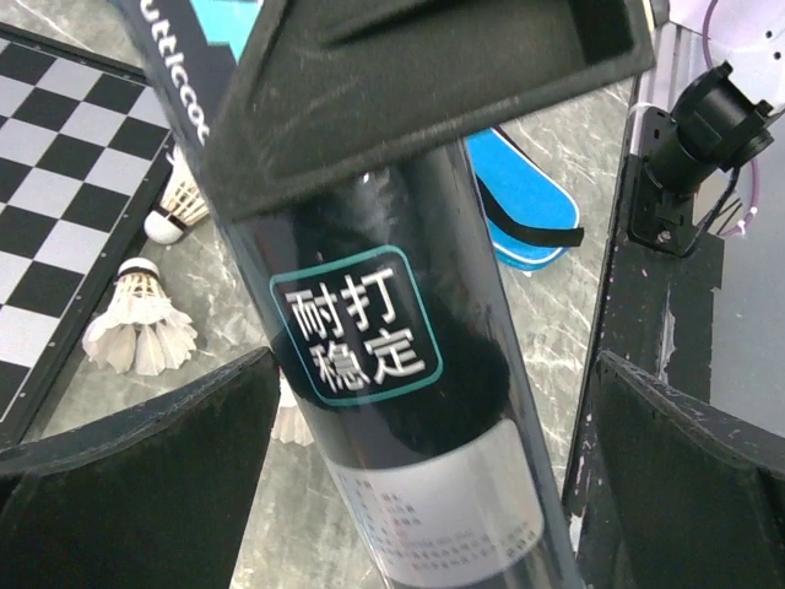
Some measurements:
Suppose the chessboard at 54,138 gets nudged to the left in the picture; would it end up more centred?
no
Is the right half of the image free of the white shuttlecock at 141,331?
yes
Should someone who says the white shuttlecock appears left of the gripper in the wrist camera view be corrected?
no
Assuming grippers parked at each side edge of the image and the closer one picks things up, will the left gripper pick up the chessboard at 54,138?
yes
